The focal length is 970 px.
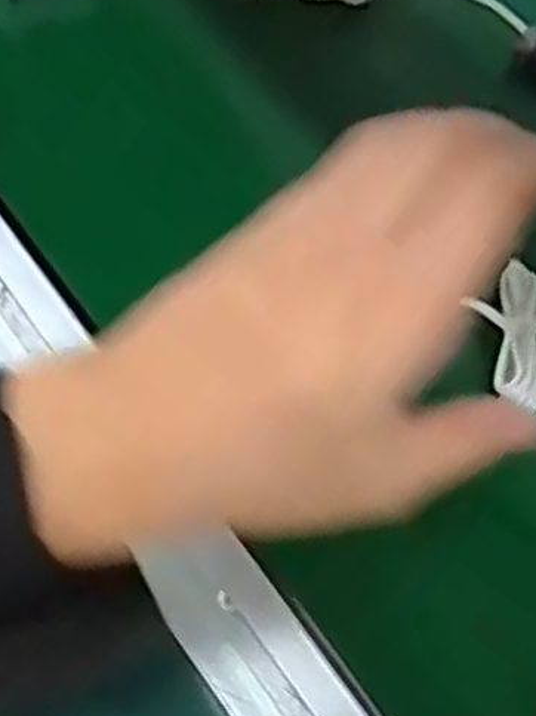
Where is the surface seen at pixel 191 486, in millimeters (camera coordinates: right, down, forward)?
(-19, 33, 247)

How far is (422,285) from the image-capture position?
25.8 cm

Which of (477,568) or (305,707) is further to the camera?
(477,568)

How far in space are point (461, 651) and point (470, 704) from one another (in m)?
0.028

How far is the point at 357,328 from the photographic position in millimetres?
249

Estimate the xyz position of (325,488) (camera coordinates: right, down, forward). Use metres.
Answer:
(0.015, 0.035, 0.264)

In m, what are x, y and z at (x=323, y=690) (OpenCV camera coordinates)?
(0.020, 0.117, 0.336)

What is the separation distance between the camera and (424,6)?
20.65 inches

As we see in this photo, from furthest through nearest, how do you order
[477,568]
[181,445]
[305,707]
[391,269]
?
[477,568] → [305,707] → [391,269] → [181,445]

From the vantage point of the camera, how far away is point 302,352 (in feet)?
0.806

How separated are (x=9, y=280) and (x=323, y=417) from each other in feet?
0.690

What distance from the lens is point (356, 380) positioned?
25.0 cm

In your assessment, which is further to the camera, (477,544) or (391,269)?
(477,544)

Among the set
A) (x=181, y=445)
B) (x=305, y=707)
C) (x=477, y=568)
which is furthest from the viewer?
(x=477, y=568)

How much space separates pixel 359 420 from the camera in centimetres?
25.6

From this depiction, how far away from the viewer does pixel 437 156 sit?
279 mm

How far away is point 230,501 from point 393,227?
3.36 inches

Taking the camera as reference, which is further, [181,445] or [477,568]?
[477,568]

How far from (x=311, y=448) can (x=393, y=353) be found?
0.105ft

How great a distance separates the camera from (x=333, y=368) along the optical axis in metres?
0.246

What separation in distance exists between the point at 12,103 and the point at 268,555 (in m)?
0.288

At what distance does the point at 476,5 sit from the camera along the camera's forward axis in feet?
1.698
